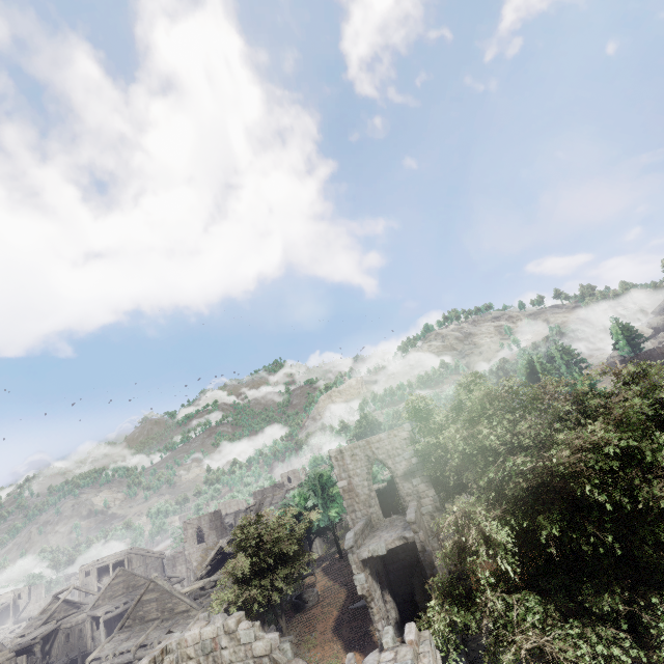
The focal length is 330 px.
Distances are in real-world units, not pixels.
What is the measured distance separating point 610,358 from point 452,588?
84.2m

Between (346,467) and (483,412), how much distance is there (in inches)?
564

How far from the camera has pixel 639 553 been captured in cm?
765

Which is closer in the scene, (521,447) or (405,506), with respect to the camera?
(521,447)

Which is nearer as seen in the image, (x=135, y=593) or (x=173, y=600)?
(x=173, y=600)

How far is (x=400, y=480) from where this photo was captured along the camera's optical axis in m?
22.0

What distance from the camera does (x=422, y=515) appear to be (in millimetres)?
21109

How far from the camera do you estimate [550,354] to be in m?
55.9

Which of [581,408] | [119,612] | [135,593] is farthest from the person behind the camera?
[135,593]

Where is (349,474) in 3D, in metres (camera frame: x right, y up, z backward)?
(1.19, -9.88, -23.00)

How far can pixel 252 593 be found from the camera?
65.0 ft

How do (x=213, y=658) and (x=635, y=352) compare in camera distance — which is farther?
(x=635, y=352)

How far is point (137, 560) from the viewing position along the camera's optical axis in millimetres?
60906

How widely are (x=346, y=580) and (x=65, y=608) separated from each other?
156 ft

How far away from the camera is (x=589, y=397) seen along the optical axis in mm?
10859

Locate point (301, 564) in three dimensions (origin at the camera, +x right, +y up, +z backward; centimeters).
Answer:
(-202, -1540, -2195)

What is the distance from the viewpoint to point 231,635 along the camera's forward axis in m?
12.2

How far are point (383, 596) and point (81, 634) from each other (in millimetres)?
40868

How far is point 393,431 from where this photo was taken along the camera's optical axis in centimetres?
2311

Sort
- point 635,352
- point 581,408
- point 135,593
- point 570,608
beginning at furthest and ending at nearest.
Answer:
1. point 635,352
2. point 135,593
3. point 581,408
4. point 570,608

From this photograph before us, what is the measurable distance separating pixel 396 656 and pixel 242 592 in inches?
707

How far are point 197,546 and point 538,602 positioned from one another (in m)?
63.4

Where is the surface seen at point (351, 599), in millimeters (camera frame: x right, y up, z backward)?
(1349, -18772, -23328)
